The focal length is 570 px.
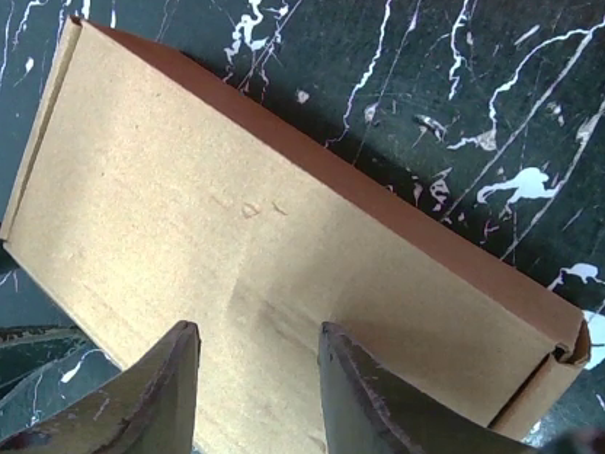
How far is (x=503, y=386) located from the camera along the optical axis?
13.1 cm

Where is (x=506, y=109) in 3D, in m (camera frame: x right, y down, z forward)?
(0.061, -0.035, 0.177)

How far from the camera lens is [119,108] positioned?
182 mm

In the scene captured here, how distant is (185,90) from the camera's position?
0.170 meters

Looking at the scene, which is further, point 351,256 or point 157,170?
point 157,170

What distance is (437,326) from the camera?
0.452ft

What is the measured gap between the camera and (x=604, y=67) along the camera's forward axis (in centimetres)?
16.5

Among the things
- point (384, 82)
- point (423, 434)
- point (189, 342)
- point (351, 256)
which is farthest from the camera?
point (384, 82)

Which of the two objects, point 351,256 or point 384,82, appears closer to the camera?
point 351,256

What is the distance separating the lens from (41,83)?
274 mm

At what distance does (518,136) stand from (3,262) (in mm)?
228

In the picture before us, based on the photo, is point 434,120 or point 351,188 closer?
point 351,188

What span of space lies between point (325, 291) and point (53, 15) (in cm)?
20.8

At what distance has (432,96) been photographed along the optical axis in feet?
0.615

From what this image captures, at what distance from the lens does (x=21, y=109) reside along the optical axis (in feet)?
0.927

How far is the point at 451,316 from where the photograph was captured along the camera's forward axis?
13.6 cm

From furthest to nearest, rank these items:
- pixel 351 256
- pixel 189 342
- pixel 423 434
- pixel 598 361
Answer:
1. pixel 598 361
2. pixel 351 256
3. pixel 189 342
4. pixel 423 434

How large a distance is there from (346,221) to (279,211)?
0.020 meters

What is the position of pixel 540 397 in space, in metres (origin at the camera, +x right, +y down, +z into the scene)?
(0.054, 0.039, 0.130)

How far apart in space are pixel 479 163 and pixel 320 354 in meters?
0.083

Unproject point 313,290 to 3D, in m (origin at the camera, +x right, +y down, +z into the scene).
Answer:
(0.003, 0.017, 0.152)

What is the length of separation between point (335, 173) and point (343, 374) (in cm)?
7.8

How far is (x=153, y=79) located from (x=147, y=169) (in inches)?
1.08
